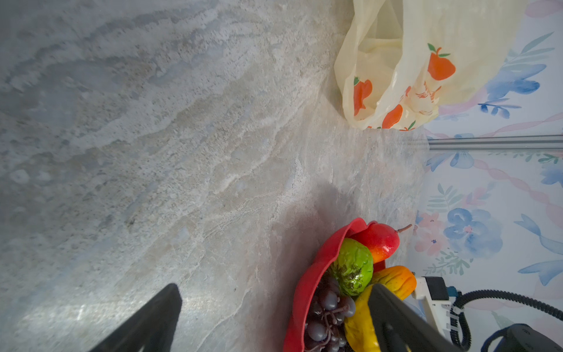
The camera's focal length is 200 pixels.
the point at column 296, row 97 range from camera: 22.1 cm.
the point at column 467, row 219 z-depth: 65.1 cm.
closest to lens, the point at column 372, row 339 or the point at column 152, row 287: The point at column 152, row 287.
